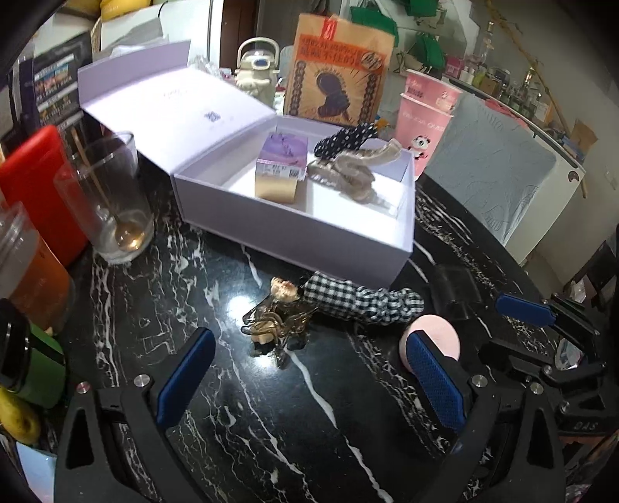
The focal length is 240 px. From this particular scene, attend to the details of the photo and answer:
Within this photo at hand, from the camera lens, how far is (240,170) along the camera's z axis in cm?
29.7

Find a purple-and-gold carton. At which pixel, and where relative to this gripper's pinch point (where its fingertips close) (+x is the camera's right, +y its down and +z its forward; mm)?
(282, 166), offset (-25, -127, 87)

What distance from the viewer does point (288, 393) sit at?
14.4cm

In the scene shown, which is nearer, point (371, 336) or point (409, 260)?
point (371, 336)

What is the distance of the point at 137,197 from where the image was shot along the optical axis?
0.17 meters

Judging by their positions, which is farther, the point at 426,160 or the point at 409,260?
the point at 426,160

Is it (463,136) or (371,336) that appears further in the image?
(463,136)

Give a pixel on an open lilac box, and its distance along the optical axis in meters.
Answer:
(294, 236), 0.189 meters

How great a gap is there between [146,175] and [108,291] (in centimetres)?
20.7

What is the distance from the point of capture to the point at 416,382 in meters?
0.15

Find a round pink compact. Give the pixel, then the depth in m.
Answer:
[441,337], 0.158 m

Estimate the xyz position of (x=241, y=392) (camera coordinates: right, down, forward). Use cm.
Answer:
(-4.6, 8.9, 13.9)

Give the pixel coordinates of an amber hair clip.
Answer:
(275, 321)

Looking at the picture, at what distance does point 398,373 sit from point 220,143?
0.29 meters

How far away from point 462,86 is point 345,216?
1.69 m

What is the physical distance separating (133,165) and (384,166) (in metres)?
0.32

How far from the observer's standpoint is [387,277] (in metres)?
0.18

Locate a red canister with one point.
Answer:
[27, 186]

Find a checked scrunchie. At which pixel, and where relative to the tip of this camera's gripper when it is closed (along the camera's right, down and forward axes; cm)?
[360,302], offset (3.6, -0.7, 3.0)

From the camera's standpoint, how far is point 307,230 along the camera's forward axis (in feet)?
0.59

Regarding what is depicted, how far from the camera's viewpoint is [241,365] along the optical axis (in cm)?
15.1

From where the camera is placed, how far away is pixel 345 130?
0.791ft

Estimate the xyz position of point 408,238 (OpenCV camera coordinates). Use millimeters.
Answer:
(78, -18, 175)
